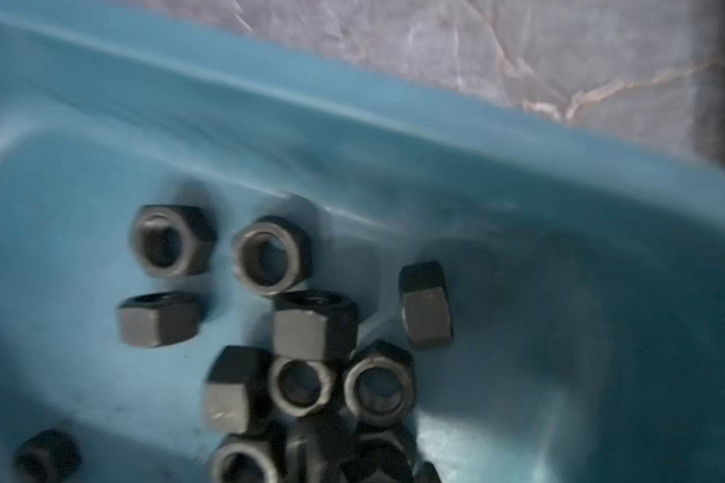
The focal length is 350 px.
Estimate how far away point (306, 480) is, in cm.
10.3
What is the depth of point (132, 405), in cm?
12.4
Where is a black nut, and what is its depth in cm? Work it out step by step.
Pixel: (45, 457)
Endpoints: (30, 438), (61, 482)
Size in the image = sqrt((61 - 30)**2 + (482 - 438)**2) = 54 px
Real size ~ 1.9 cm
Distance = focal length * real size / size in the image = 350 * 1.9 / 54 = 12.3 cm
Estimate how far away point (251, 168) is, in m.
0.104
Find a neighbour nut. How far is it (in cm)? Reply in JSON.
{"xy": [158, 318], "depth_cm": 9.8}
